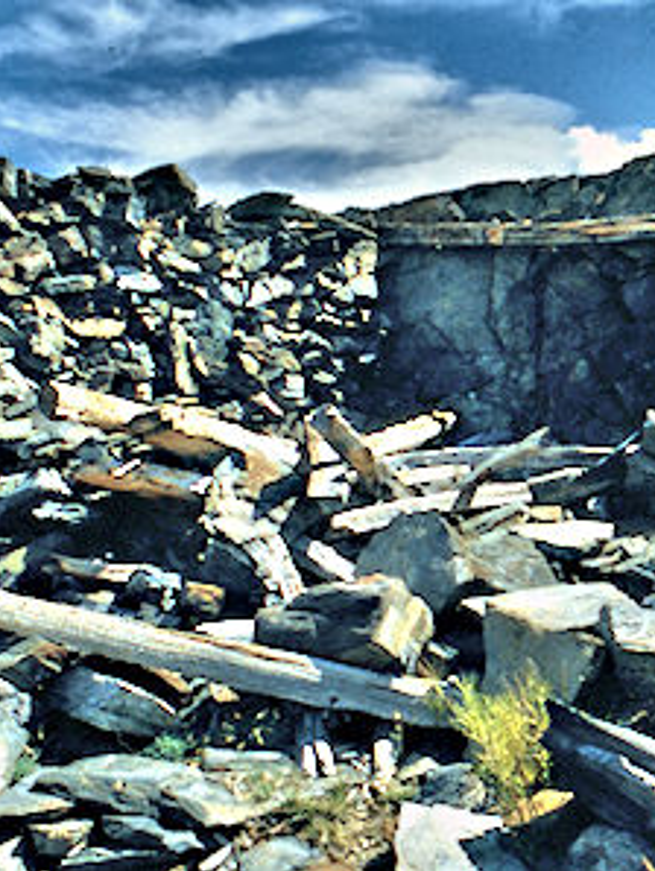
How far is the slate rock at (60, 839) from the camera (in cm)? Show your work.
Edges: (27, 836), (92, 828)
Physical size ≈ 36.1 cm
Size in the image = √((92 - 27)² + (836 - 828)²) = 65 px
Focal length ≈ 760 px
Distance = focal length × physical size / size in the image = 760 × 36.1 / 65 = 422.1 cm
